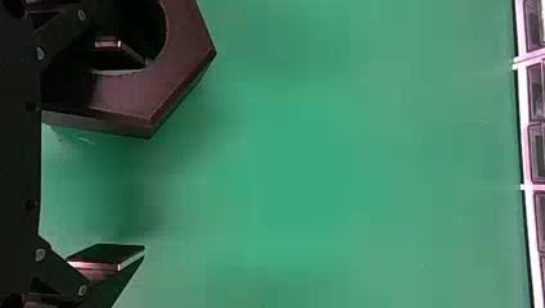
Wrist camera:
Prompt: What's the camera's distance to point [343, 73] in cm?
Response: 25.2 cm

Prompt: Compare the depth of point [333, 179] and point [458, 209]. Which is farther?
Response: point [458, 209]

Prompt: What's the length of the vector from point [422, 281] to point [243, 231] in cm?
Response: 19.4 cm

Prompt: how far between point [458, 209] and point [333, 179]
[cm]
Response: 16.6 cm

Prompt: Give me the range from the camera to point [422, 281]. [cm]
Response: 27.2 cm

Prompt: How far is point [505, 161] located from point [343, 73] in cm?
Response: 25.5 cm

